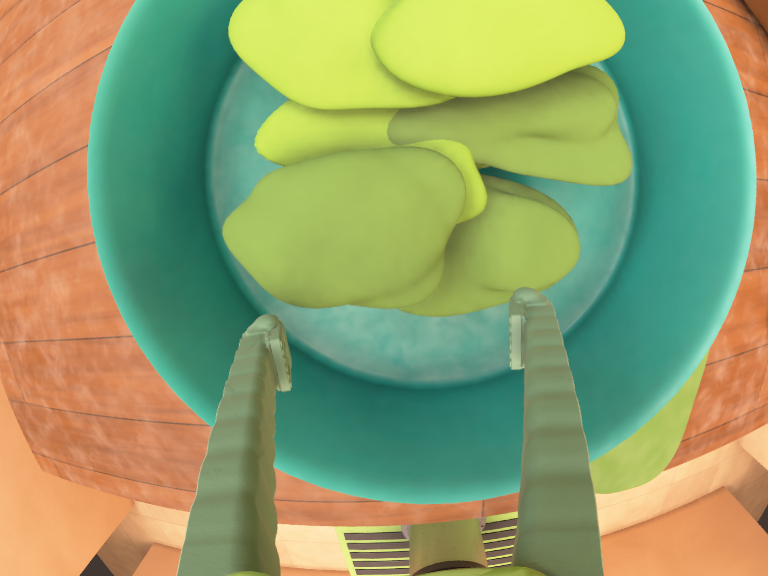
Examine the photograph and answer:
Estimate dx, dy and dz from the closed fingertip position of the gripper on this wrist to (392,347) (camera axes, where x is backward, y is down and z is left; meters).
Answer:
(-0.175, 0.039, -0.001)

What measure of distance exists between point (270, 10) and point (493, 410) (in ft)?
1.32

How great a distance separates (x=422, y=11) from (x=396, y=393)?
14.04 inches

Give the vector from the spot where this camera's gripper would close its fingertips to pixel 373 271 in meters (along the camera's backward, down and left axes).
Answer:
(-0.006, -0.038, 0.015)

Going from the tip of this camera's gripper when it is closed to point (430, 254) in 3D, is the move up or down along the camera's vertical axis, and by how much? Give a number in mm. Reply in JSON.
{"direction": "up", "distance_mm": 50}

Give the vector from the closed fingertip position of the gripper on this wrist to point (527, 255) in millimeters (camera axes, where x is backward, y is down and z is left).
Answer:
(-37, -53, -102)

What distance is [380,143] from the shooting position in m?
0.25

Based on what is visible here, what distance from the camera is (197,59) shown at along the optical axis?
0.27 meters

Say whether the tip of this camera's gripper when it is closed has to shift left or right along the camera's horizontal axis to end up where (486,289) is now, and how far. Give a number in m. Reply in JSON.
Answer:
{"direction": "right", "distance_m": 0.074}

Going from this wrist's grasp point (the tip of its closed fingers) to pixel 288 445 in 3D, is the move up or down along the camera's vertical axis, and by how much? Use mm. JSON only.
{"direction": "down", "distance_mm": 96}

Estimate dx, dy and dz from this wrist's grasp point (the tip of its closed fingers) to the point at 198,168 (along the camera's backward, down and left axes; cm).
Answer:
(-11.6, -15.7, 20.9)

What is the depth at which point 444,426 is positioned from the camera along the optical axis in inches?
13.15

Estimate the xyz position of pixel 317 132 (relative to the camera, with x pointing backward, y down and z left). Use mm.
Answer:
(-256, -116, 50)

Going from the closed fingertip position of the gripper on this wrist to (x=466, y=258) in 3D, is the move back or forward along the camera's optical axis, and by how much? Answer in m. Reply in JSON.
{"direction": "forward", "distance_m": 0.044}

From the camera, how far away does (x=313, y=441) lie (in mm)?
282

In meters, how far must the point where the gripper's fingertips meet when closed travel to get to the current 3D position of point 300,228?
0.09

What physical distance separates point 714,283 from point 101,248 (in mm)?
485

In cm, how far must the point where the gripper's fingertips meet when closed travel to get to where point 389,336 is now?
17.4

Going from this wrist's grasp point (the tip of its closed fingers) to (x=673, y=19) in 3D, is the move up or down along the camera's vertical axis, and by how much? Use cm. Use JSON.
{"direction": "up", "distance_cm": 25.7}

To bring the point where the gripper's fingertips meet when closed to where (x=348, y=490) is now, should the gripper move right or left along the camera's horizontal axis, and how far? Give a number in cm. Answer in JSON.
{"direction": "left", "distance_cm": 3.5}
